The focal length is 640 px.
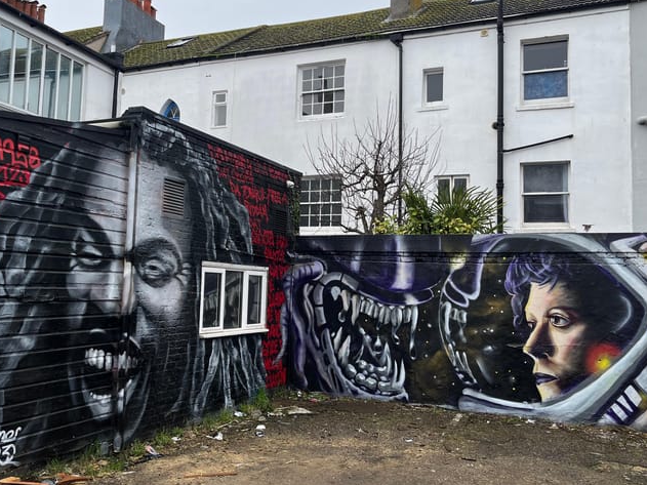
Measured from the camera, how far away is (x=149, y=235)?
716cm

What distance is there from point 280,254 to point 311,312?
1.10 metres

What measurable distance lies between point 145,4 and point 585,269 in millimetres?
19015

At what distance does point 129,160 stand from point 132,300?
5.05 feet

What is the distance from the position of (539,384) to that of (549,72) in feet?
28.6

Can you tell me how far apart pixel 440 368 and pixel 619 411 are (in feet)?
7.91

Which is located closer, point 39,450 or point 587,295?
point 39,450

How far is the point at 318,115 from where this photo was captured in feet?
55.8

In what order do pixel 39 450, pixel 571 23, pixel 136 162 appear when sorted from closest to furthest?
pixel 39 450, pixel 136 162, pixel 571 23

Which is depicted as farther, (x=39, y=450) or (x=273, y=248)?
(x=273, y=248)

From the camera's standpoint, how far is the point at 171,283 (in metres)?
7.56

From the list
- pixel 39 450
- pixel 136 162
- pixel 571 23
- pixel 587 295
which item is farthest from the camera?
pixel 571 23

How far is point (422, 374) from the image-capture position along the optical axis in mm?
9809

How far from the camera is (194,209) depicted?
8.01 meters

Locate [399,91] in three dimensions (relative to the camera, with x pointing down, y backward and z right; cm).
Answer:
(-379, -1609, 190)

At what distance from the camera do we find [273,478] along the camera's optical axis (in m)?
6.33

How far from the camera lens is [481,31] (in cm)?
1556

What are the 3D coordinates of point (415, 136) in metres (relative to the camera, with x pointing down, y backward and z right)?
(-2.62, -15.87, 2.27)

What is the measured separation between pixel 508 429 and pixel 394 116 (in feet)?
30.7

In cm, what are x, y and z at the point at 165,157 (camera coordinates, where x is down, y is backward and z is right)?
(-100, -744, -186)

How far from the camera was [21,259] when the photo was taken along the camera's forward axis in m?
5.65

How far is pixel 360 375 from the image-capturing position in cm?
1021
